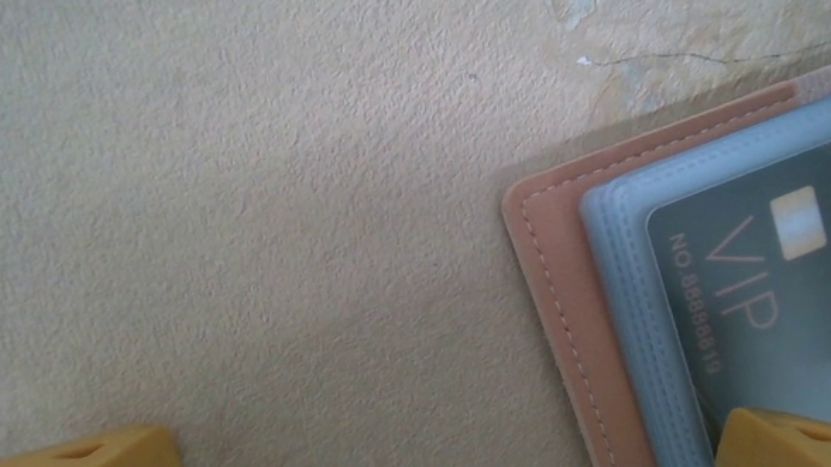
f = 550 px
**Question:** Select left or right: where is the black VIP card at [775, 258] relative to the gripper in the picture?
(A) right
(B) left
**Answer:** (A) right

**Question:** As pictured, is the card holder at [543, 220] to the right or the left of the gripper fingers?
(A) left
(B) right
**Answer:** (B) right

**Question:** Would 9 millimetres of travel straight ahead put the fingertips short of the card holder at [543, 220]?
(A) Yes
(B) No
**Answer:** (A) Yes

